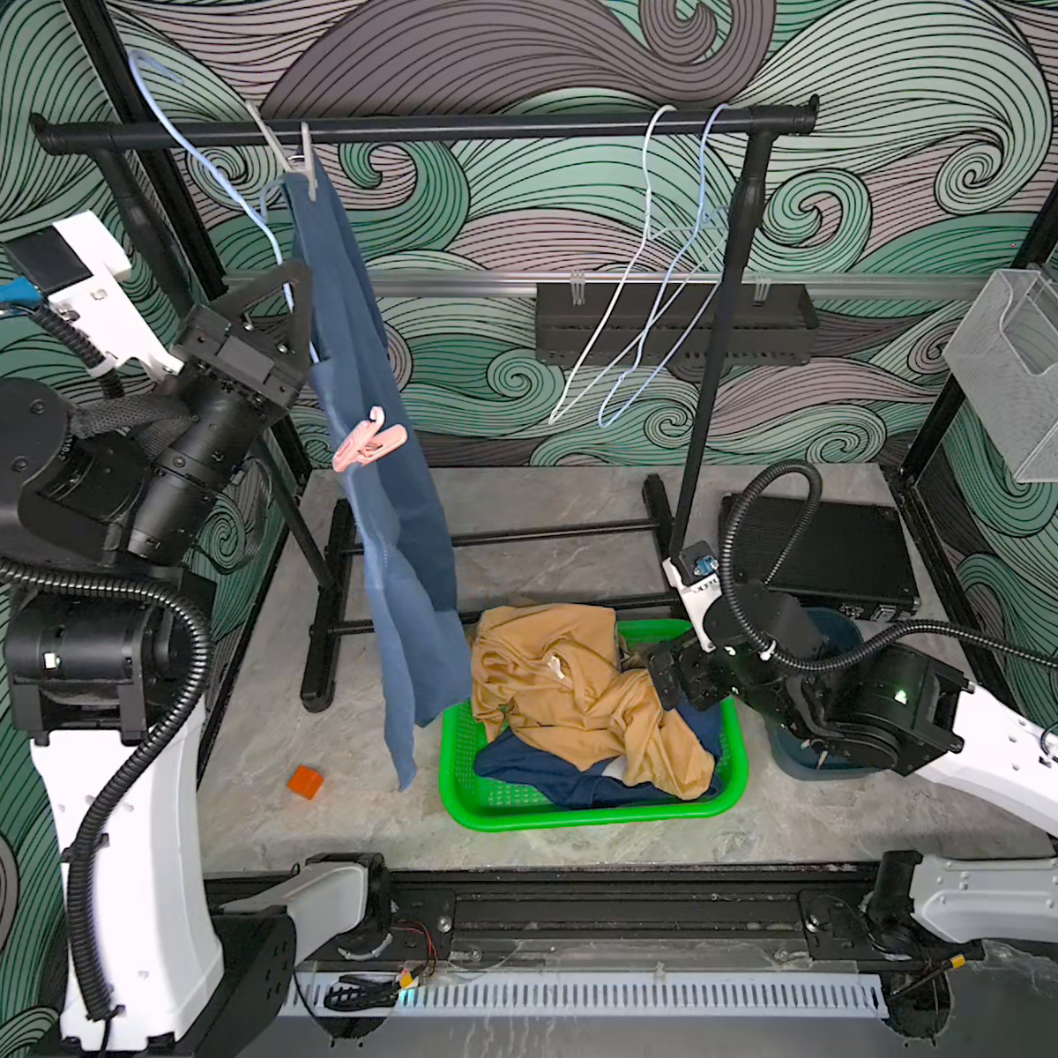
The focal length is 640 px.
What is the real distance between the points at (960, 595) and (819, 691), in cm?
81.5
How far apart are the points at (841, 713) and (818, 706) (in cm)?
1.9
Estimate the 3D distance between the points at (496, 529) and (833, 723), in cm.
78.9
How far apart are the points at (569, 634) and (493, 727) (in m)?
0.187
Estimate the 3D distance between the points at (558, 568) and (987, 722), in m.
0.731
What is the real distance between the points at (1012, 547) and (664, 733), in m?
0.662
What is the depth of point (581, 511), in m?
1.170
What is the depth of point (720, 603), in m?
0.500
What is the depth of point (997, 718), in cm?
43.4
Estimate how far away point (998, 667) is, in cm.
102.7
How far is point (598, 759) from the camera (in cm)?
82.5
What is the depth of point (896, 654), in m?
0.456
